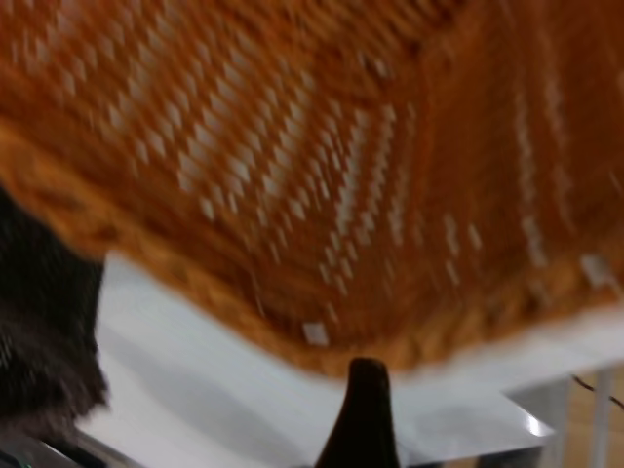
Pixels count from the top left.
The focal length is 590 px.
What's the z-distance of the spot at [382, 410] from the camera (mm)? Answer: Roughly 103mm.
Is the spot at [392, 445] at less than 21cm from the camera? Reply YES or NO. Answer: YES.
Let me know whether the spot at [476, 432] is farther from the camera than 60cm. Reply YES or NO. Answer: NO.
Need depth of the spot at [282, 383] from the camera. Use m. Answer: Roughly 0.440m.
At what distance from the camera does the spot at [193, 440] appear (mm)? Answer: Roughly 643mm.
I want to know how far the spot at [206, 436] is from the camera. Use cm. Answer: Roughly 61.6cm.
